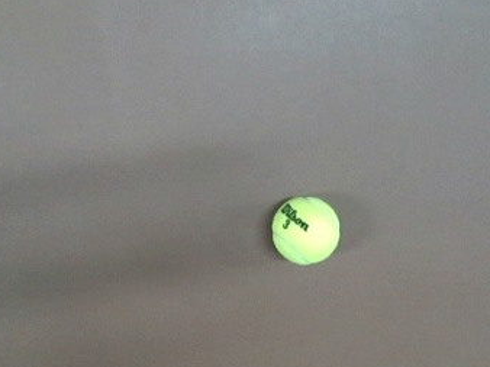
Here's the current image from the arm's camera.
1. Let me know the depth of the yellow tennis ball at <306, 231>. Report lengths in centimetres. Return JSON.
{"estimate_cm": 54.1}
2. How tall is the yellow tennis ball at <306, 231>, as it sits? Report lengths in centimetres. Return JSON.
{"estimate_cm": 6.2}
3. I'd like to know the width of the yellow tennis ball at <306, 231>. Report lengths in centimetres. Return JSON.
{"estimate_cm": 6.7}
